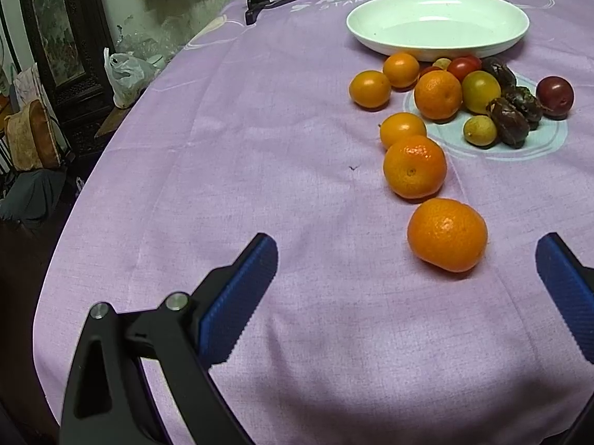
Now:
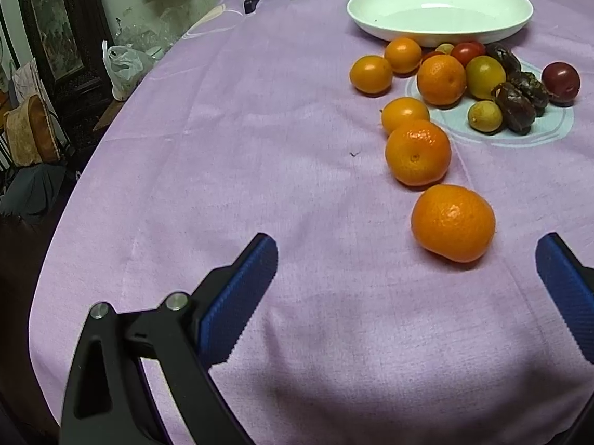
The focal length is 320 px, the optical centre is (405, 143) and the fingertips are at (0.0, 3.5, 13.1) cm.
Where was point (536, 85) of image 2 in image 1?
[530, 100]
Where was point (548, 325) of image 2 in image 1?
[537, 332]
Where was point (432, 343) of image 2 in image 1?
[427, 349]
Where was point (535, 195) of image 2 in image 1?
[526, 208]
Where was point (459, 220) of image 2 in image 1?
[452, 233]
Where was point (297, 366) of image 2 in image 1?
[298, 370]
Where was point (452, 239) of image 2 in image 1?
[445, 250]
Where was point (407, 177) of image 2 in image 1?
[404, 191]
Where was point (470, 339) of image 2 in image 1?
[463, 345]
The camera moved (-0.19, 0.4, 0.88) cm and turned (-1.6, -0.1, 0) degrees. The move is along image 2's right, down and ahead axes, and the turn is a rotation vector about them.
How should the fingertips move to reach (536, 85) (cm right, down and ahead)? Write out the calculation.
In image 1: (530, 100)
Lens distortion: small
Corrected for the turn = (530, 100) rotated by (1.6, 0.1, 0) degrees = (531, 91)
Shift in y = 91 − 85 = 6 px, too small to triangulate
Depth by eye ≈ 25.0 cm
Right of the camera ≈ 11.0 cm
Down from the camera ≈ -4.8 cm
Offset = (right, down, depth) − fingertips = (11.0, -4.8, 25.0) − (0.0, 3.5, 13.1) = (11.0, -8.3, 11.9) cm
Would closing now pinch that exact spot? no
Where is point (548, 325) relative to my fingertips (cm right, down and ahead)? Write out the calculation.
In image 1: (537, 332)
Lens distortion: too large to triangulate
Depth by eye ≈ 13.0 cm
Right of the camera ≈ 7.2 cm
Down from the camera ≈ 9.2 cm
Offset = (right, down, depth) − fingertips = (7.2, 9.2, 13.0) − (0.0, 3.5, 13.1) = (7.2, 5.7, -0.1) cm
Would closing now pinch that exact spot? no
